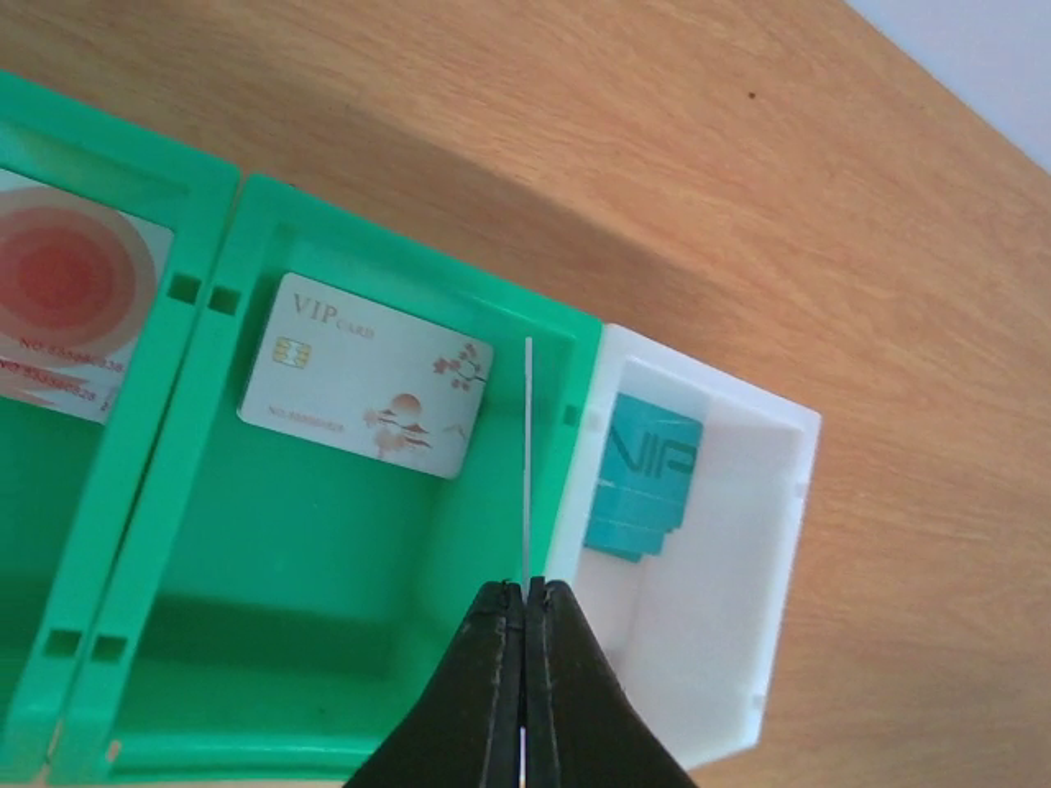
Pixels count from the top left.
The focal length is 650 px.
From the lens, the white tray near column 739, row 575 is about 28.1 centimeters away.
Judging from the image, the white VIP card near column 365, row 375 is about 8.6 centimeters long.
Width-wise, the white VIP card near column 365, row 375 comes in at 5.5 centimeters.
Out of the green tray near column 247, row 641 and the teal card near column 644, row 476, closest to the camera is the green tray.
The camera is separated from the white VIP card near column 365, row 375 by 23.8 centimeters.
